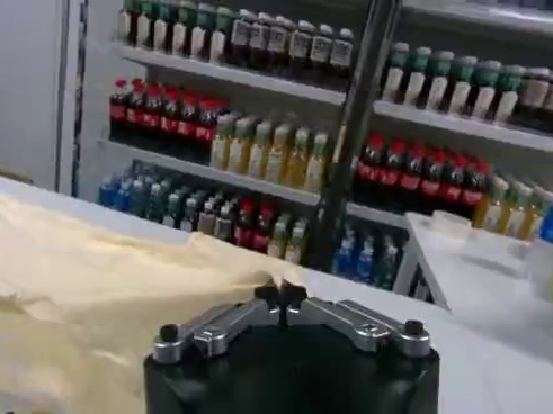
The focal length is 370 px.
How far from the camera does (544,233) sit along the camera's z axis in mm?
767

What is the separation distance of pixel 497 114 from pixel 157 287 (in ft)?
3.999

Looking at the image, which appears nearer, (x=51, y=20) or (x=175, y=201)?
(x=175, y=201)

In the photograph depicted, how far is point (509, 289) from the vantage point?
2.359 feet

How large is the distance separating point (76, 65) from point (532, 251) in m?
2.214

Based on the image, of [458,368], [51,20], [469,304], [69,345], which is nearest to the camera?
[69,345]

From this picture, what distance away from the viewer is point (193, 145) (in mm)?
1415

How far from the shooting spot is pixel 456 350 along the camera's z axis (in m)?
0.477

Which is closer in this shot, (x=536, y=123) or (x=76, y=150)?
(x=536, y=123)

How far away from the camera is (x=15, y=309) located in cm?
36.6

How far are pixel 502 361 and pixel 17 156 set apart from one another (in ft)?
8.586

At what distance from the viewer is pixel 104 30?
55.73 inches

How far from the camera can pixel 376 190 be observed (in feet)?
4.347

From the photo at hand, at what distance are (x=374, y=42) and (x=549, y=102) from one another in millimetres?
598

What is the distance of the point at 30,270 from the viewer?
436 mm

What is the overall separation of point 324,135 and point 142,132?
70.0 cm

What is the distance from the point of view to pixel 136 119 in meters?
1.389

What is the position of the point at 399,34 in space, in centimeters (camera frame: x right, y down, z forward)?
(45.2, -63.6, 138.8)

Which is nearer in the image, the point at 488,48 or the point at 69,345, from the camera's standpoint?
the point at 69,345

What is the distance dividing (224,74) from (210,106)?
0.125 meters

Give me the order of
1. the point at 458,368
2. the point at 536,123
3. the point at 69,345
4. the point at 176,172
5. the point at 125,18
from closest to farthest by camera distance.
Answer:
1. the point at 69,345
2. the point at 458,368
3. the point at 536,123
4. the point at 125,18
5. the point at 176,172

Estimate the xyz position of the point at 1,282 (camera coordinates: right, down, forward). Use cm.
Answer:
(-30.5, 8.4, 40.3)

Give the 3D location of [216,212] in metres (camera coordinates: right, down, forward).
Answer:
(-0.230, 0.020, 1.428)
